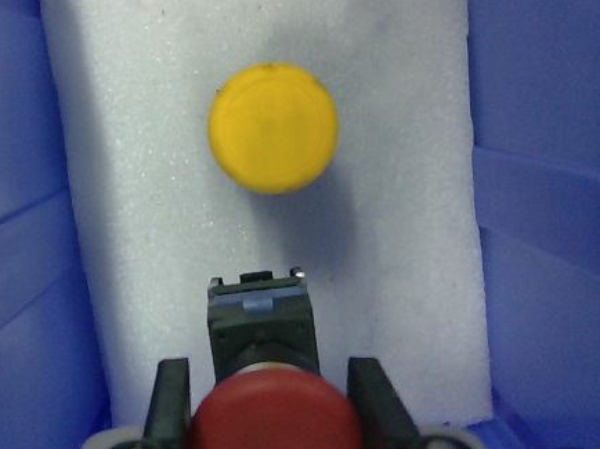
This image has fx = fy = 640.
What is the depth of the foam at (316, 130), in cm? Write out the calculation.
Physical size: about 16.7 cm
Opposite edges: (67, 145), (471, 121)
Size in pixels = sqrt((471 - 67)^2 + (145 - 121)^2) = 405 px
Distance = focal length * physical size / size in pixels = 640 * 16.7 / 405 = 26.4 cm
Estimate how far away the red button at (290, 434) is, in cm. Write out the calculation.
Physical size: about 3.5 cm
Opposite edges: (191, 434), (360, 434)
Size in pixels = 360 - 191 = 169 px
Distance = focal length * physical size / size in pixels = 640 * 3.5 / 169 = 13.3 cm
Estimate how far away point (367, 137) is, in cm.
26.4
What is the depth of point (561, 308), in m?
0.200
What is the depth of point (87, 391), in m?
0.270
